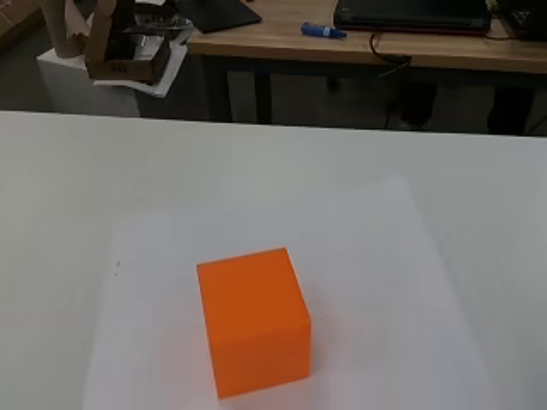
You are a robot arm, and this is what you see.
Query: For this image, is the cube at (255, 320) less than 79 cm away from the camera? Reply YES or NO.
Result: YES
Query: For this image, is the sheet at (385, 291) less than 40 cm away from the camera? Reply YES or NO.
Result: NO
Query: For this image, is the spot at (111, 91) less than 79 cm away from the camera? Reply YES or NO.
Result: NO
